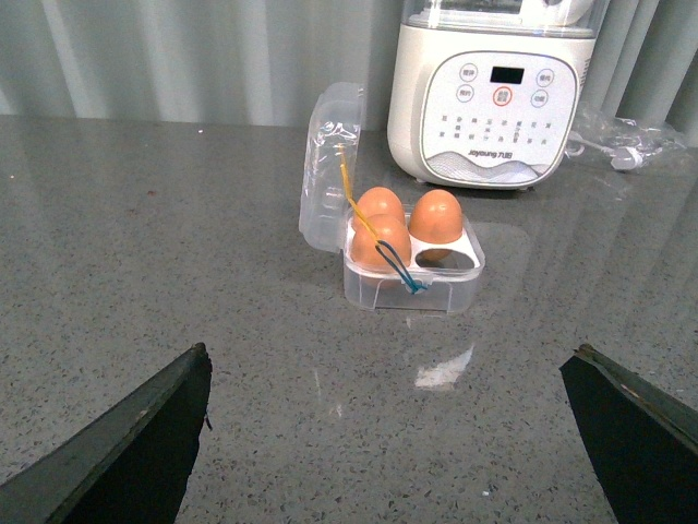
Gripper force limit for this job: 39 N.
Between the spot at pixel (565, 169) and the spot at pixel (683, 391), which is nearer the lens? The spot at pixel (683, 391)
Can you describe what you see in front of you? An open clear plastic holder with three brown eggs and an empty slot sits on a speckled grey surface, with a yellow and blue strand hanging across it. Behind it is a white Joyoung kitchen appliance with a control panel, and some clear plastic wrapping lies to its right. The dark tips of my gripper show at the lower left and right.
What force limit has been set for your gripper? 39 N
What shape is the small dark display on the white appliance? A rectangle
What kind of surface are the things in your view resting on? They are resting on a dark grey, speckled surface.
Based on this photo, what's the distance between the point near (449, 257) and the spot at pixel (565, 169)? About 36.9 centimeters
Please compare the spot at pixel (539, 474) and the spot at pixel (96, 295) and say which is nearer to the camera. The spot at pixel (539, 474)
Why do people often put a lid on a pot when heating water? A lid keeps heat and steam in, so the water boils sooner.
